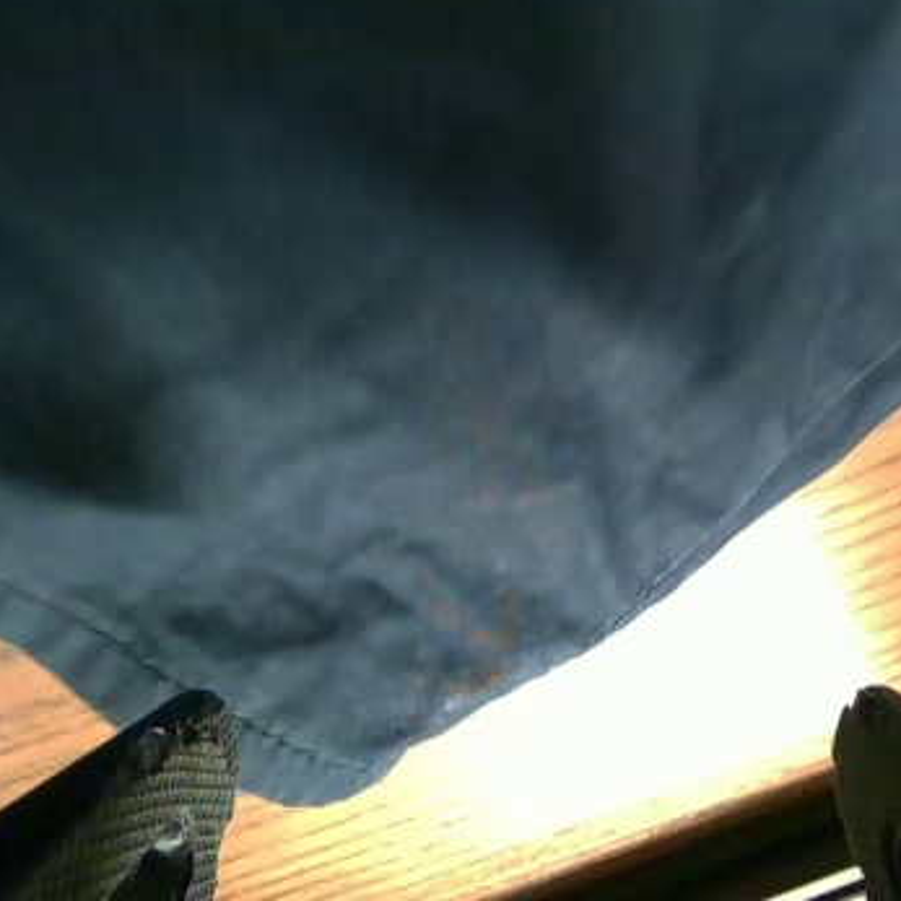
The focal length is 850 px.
[INFO] lateral and vertical TCP move to the garment at (305, 305) (centimeters; use signs: + is right and up): -3, 4
[INFO] the garment at (305, 305) distance from viewpoint (centimeters): 12
